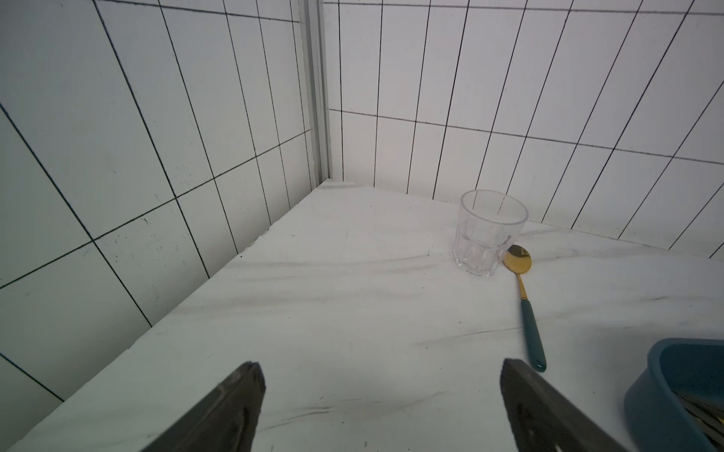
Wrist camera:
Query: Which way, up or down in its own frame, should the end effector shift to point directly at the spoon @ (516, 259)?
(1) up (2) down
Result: 2
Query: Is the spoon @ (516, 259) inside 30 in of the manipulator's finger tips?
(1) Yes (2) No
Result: 1
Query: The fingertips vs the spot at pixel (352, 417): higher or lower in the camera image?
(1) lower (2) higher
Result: 2
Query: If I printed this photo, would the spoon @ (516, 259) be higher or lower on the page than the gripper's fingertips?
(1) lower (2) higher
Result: 2
